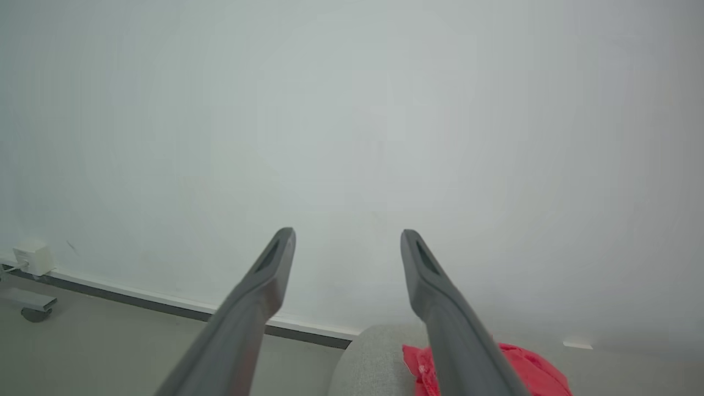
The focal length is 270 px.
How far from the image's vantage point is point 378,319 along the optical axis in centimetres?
71.9

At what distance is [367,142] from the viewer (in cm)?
54.0

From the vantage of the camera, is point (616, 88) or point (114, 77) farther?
point (114, 77)

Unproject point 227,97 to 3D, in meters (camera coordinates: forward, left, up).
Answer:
(0.542, 0.248, 0.250)

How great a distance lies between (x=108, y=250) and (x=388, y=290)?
2.618ft

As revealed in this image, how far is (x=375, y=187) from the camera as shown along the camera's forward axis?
1.891ft

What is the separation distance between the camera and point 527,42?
434mm

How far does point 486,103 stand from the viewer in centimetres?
48.1

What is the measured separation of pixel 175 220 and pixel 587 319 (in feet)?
3.461

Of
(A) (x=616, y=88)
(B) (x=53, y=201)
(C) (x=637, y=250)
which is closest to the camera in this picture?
(A) (x=616, y=88)

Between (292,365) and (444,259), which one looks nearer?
(444,259)

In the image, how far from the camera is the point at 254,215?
644 mm

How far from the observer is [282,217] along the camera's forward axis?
2.089 ft

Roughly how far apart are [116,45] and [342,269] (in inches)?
27.03

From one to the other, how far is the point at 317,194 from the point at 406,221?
20.8cm

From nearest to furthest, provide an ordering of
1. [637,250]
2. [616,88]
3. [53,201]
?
[616,88] → [637,250] → [53,201]

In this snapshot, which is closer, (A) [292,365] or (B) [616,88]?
(B) [616,88]

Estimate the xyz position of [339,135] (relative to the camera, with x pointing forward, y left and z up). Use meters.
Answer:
(0.544, 0.022, 0.171)

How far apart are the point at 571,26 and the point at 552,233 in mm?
380

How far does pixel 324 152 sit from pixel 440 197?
0.262 m

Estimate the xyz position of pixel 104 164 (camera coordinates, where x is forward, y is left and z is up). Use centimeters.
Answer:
(64.4, 60.6, 13.6)

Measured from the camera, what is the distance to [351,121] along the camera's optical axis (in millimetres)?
529

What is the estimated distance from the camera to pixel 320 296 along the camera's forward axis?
717mm
